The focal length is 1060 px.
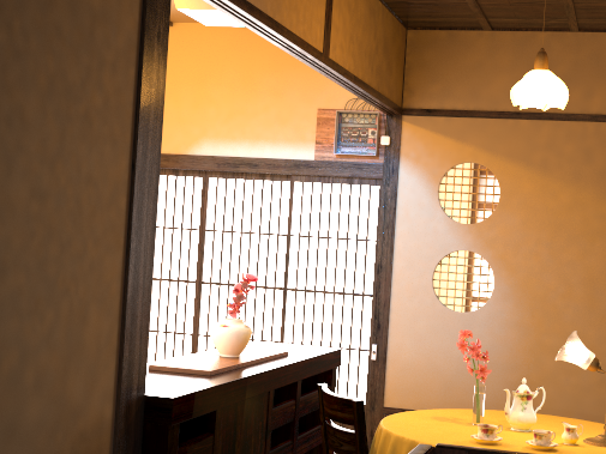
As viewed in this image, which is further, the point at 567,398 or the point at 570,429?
the point at 567,398

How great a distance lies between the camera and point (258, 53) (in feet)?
24.9

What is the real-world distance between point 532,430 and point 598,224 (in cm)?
223

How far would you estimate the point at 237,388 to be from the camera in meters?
4.19

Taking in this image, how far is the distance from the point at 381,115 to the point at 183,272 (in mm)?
3367

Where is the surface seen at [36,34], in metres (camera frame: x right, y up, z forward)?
(-0.71, 0.52, 2.90)

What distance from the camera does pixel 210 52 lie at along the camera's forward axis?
771 cm

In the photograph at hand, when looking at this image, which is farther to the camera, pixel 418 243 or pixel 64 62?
pixel 418 243

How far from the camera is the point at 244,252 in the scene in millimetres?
9733

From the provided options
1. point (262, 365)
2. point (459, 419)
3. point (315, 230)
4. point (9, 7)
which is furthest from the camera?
point (315, 230)

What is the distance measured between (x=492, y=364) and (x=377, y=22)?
238 centimetres

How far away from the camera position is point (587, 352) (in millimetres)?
9100

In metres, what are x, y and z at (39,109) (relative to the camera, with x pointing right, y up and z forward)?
(-0.71, 0.32, 2.93)

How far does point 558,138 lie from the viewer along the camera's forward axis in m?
6.95

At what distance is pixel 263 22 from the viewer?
454 centimetres

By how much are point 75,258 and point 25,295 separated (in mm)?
270

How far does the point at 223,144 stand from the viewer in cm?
765

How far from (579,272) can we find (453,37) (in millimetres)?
1797

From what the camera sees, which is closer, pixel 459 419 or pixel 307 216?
pixel 459 419

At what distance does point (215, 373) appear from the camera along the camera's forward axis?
4.29 meters

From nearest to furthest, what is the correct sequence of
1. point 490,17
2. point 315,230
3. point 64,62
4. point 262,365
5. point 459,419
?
point 64,62 → point 262,365 → point 459,419 → point 490,17 → point 315,230

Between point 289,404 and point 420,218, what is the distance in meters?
2.60

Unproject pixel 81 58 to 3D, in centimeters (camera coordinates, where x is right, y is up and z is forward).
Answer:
(-64, 49, 313)
